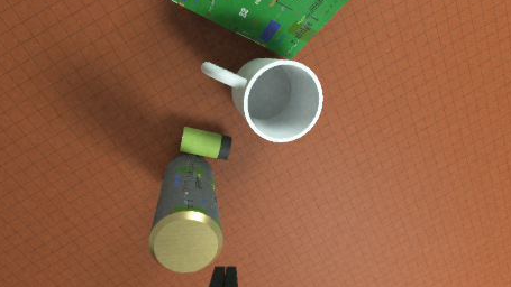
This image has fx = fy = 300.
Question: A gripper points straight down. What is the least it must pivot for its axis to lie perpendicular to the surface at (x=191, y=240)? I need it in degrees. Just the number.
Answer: 0

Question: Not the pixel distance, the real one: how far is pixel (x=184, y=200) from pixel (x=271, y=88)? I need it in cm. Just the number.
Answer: 15.7

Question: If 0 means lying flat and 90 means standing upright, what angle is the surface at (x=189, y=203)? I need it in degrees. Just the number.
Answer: 90

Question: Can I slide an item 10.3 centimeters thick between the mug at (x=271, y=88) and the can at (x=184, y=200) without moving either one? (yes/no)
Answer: no

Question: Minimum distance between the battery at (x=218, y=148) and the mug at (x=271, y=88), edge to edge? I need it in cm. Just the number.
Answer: 2.5

